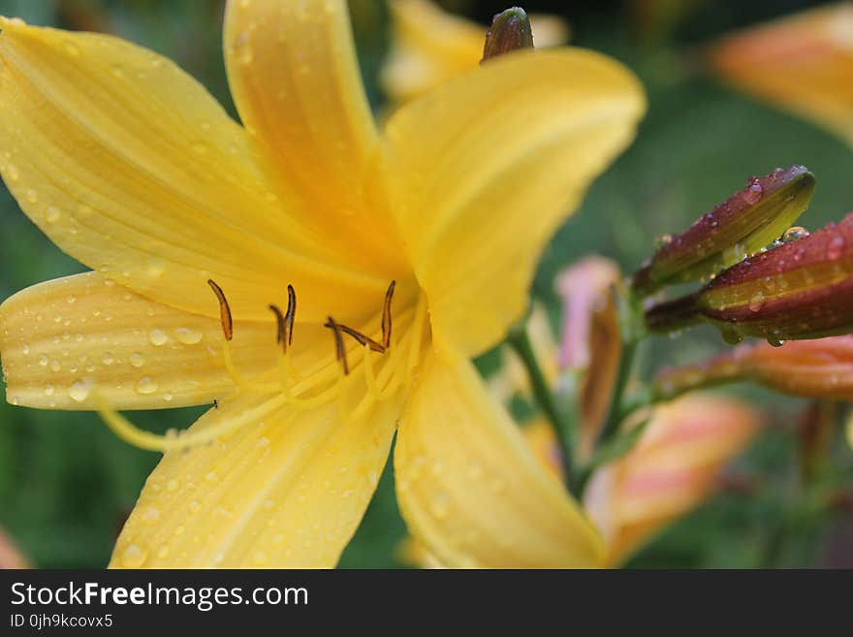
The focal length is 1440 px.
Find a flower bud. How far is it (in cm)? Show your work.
Position in the image: (589, 337)
Endpoints: (589, 258), (589, 450)
Size in pixels = 450 - 258 = 192 px
Real size ~ 4.5 cm
Distance from the camera = focal length * real size / size in pixels = 1440 * 4.5 / 192 = 33.8 cm
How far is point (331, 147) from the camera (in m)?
0.254
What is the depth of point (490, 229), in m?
0.228
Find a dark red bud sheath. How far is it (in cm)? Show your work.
Position in the image: (730, 230)
Endpoints: (637, 290), (813, 177)
Size in pixels = sqrt((813 - 637)**2 + (290 - 177)**2) = 209 px
Real size ~ 3.9 cm
Distance from the camera = focal length * real size / size in pixels = 1440 * 3.9 / 209 = 26.9 cm
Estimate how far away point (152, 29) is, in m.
0.495
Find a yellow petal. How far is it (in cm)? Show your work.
Position in the image: (500, 177)
Endpoints: (433, 323), (576, 49)
Size in pixels = sqrt((576 - 433)**2 + (323 - 49)**2) = 309 px
Real size ~ 4.9 cm
Distance from the camera = focal length * real size / size in pixels = 1440 * 4.9 / 309 = 22.8 cm
